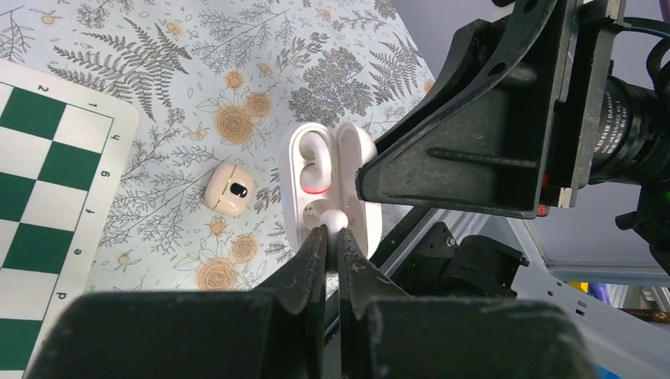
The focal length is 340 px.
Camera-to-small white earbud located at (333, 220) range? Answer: 14.5 centimeters.
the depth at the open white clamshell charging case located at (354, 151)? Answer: 14.6 centimeters.
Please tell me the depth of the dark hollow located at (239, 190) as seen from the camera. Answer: 35.9 centimeters.
